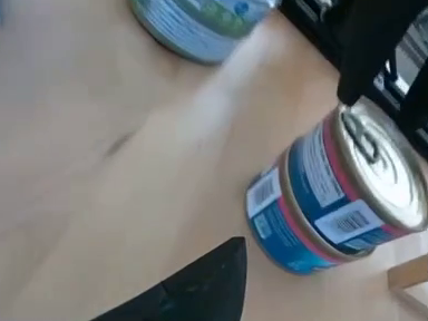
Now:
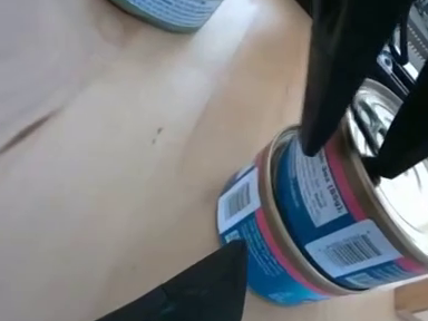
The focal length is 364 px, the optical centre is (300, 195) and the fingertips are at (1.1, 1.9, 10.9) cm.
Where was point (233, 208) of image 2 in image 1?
[259, 199]
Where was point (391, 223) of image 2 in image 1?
[376, 201]
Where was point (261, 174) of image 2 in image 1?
[281, 171]
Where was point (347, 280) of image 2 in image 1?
[346, 247]
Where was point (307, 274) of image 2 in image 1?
[316, 243]
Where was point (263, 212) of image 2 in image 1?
[284, 198]
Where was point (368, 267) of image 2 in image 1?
[361, 234]
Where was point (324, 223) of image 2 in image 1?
[328, 204]
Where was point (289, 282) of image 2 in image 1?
[303, 251]
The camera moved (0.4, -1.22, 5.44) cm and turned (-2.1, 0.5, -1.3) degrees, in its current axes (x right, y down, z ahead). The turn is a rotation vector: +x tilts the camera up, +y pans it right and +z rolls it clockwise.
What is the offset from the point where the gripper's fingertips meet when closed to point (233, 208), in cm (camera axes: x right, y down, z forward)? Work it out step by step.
In image 1: (259, 199)
Lens distortion: small
Without the rotation = (259, 199) rotated by (2.1, -0.5, 1.3) degrees = (256, 185)
Shift in x = 256 − 233 = 23 px
Pixels from centre = 256 − 300 = -44 px
Depth = (focal length × move right − pixels from centre × move ahead) ÷ shift = (364 × 0.4 − (-44) × 5.44) ÷ 23 = (145.6 − (-239.36)) ÷ 23 = 384.96 ÷ 23 = 16.7 cm
Right of the camera = (x − centre x) × depth ÷ focal length = (233 − 300) × 16.7 ÷ 364 = -3.1 cm
Down from the camera = (y − centre y) × depth ÷ focal length = (208 − 195) × 16.7 ÷ 364 = 0.6 cm
From the fingertips = (right, down, depth) − fingertips = (-3.1, 0.6, 16.7) − (1.1, 1.9, 10.9) = (-4.2, -1.3, 5.8) cm
Would closing now pinch that exact spot? no
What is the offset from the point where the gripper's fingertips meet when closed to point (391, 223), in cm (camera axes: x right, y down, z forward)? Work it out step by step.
In image 1: (376, 201)
Lens distortion: small
Without the rotation = (376, 201) rotated by (2.1, -0.5, 1.3) degrees = (373, 189)
Shift in y = 189 − 223 = -34 px
Pixels from centre = 189 − 195 = -6 px
Depth = (focal length × move down − pixels from centre × move ahead) ÷ shift = (364 × (-1.22) − (-6) × 5.44) ÷ (-34) = (-444.08 − (-32.64)) ÷ (-34) = -411.44 ÷ (-34) = 12.1 cm
Right of the camera = (x − centre x) × depth ÷ focal length = (391 − 300) × 12.1 ÷ 364 = 3.0 cm
Down from the camera = (y − centre y) × depth ÷ focal length = (223 − 195) × 12.1 ÷ 364 = 0.9 cm
From the fingertips = (right, down, depth) − fingertips = (3.0, 0.9, 12.1) − (1.1, 1.9, 10.9) = (1.9, -1.0, 1.2) cm
Would closing now pinch that exact spot? maybe
